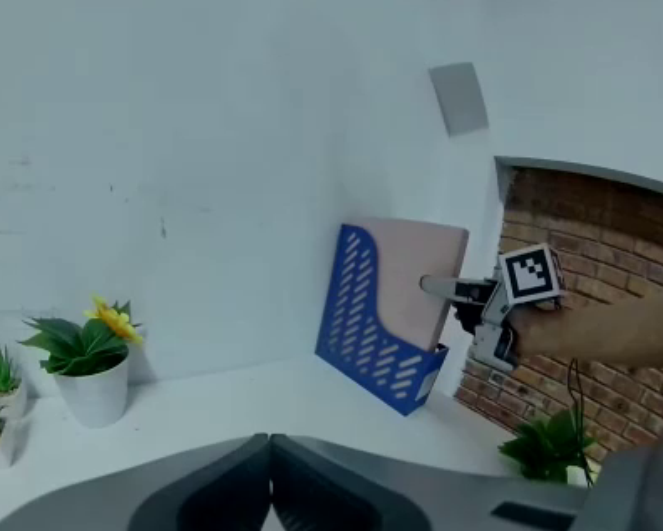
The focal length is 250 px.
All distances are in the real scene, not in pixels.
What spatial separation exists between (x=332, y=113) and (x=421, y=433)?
2.032 feet

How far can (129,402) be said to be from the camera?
0.854 feet

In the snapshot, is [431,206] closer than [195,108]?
No

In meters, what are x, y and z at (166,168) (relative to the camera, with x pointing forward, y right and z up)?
(0.308, -0.225, 0.150)

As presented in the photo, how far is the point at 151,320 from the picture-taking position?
31.6 centimetres

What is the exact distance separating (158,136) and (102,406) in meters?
0.38

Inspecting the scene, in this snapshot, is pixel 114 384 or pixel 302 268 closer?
pixel 114 384

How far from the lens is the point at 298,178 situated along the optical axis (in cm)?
47.2

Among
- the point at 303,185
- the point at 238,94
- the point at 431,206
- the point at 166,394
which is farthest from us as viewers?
the point at 431,206

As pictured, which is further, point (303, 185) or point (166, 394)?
point (303, 185)

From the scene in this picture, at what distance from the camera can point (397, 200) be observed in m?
0.71

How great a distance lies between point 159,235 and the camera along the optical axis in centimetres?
31.4

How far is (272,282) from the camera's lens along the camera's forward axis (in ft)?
1.53

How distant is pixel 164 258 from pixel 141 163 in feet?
0.47

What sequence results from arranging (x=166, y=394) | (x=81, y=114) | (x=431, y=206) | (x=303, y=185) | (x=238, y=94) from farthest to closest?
(x=431, y=206), (x=303, y=185), (x=238, y=94), (x=166, y=394), (x=81, y=114)

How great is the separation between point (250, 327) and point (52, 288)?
33.8 centimetres

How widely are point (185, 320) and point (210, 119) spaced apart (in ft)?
1.06

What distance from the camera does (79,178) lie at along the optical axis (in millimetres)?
224

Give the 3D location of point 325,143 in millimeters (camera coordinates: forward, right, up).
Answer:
(504, -4, 246)

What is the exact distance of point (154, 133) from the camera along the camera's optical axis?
287mm

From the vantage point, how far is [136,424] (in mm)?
226

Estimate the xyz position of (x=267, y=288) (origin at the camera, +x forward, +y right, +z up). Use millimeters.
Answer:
(463, -120, -43)

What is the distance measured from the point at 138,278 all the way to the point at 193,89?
0.30m
